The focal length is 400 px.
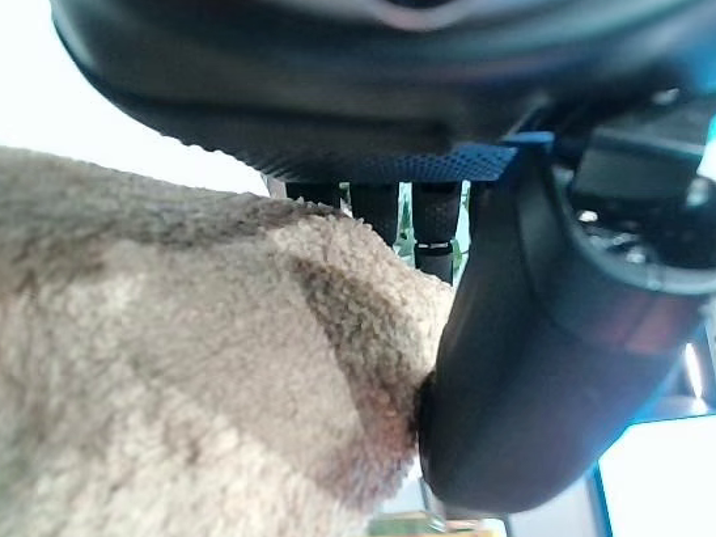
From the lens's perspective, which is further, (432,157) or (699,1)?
(432,157)

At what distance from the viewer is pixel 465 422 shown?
0.068 m

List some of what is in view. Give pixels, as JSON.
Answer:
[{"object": "cloth", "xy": [151, 388]}]

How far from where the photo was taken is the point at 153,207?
0.259 ft

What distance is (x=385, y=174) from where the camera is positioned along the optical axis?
86 mm

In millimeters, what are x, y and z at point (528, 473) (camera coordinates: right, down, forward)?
(31, 37, 67)

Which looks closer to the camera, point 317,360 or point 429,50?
point 429,50

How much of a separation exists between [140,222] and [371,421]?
0.184 ft

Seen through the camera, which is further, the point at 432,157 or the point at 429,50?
the point at 432,157

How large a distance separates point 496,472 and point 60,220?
85mm

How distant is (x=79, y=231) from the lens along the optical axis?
6.7 centimetres

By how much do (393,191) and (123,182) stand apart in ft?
0.244

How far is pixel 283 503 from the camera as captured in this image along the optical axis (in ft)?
0.217

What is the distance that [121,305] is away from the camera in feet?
0.215

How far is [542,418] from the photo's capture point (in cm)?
5.9

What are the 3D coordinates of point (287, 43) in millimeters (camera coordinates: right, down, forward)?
(-8, -26, 48)

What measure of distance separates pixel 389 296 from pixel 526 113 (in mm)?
46

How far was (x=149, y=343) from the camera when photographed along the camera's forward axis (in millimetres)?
66
